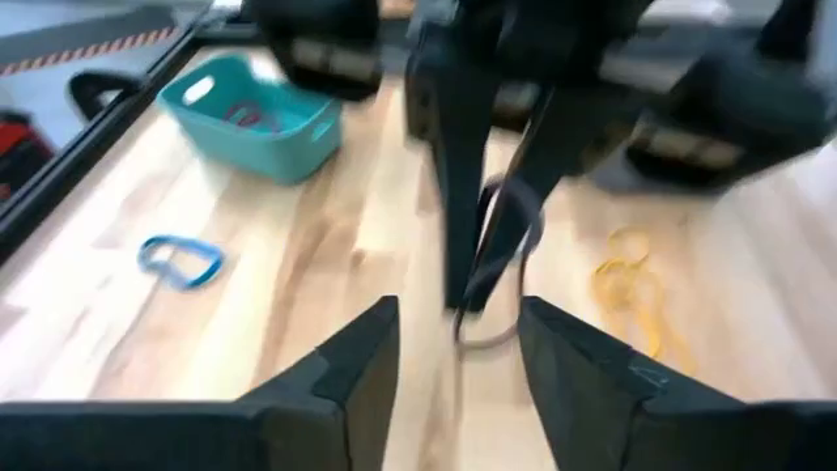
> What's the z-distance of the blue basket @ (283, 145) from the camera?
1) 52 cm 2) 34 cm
2
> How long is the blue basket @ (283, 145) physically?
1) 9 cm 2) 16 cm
2
